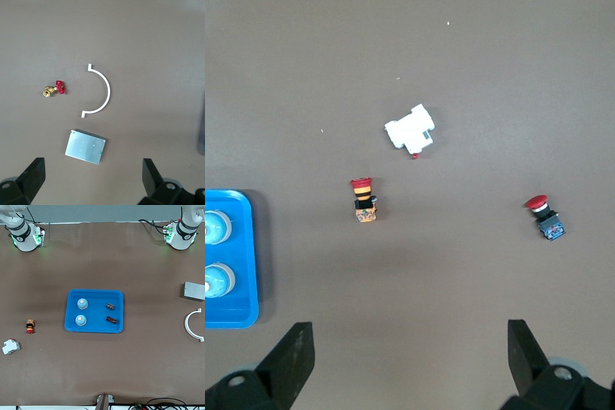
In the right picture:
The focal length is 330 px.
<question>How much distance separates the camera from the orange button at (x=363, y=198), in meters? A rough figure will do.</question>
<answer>The camera is 0.59 meters from the orange button at (x=363, y=198).</answer>
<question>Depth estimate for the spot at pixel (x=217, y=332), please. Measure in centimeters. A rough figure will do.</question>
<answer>Estimated at 68 centimeters.</answer>
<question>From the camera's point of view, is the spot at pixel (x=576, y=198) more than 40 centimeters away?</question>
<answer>Yes.</answer>
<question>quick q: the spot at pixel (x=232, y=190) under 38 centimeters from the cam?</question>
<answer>No.</answer>
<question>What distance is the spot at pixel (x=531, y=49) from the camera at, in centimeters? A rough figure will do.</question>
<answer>It's roughly 56 centimeters from the lens.</answer>
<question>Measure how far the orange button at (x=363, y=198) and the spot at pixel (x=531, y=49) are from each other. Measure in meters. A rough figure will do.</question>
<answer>They're about 0.39 meters apart.</answer>
